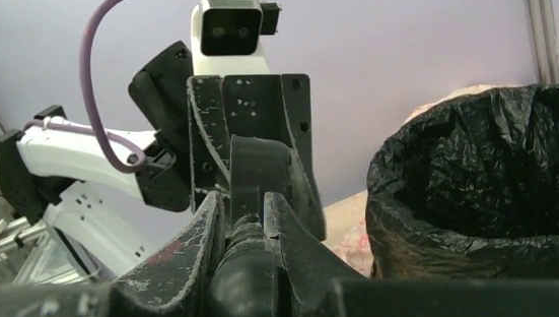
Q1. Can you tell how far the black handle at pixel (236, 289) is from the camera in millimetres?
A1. 82

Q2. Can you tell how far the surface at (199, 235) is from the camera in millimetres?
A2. 102

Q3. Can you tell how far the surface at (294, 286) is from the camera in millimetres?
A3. 74

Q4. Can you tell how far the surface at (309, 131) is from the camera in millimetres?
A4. 291

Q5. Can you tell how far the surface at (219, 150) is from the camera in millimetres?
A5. 269

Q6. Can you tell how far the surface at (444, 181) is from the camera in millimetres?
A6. 486

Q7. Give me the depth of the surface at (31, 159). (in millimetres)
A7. 505

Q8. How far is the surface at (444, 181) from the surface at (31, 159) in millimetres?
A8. 474

